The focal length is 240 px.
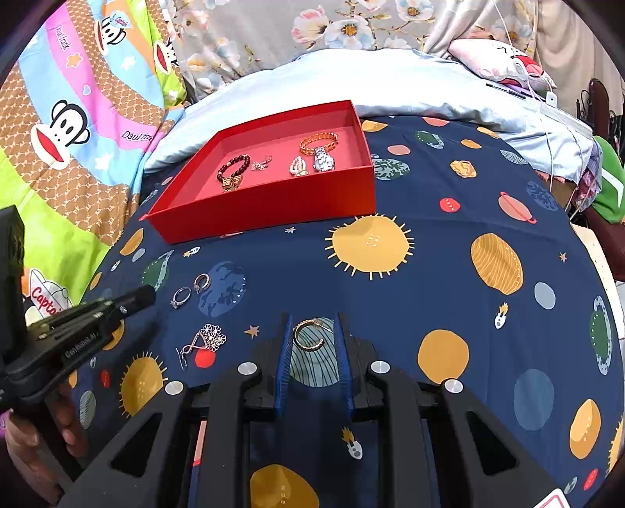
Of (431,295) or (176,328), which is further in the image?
(176,328)

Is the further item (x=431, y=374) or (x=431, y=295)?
(x=431, y=295)

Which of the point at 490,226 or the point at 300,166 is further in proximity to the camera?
the point at 300,166

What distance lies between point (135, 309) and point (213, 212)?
0.116m

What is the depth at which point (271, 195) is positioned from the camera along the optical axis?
198 mm

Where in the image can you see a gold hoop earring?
[308,335]

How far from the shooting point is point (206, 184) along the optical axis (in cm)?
33.3

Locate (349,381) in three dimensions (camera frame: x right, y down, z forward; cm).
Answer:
(1.1, 3.7, 6.9)

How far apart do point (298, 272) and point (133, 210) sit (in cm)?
45.3

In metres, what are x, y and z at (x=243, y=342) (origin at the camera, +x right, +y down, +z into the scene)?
(-0.051, 0.057, 0.164)

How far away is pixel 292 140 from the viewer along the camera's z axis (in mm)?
359

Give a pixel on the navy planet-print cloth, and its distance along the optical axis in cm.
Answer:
[449, 281], 15.5 cm

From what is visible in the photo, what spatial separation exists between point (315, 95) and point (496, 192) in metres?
0.411

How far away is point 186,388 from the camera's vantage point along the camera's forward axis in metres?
0.061

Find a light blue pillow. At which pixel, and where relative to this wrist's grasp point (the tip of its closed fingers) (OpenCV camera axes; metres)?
(390, 90), offset (0.158, -0.393, 0.259)

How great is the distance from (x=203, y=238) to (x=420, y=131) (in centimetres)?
33.6

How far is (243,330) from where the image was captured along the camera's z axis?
170 millimetres

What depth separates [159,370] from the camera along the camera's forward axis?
15.9 cm

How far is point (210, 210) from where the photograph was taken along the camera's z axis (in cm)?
21.2

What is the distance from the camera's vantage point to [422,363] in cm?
12.8
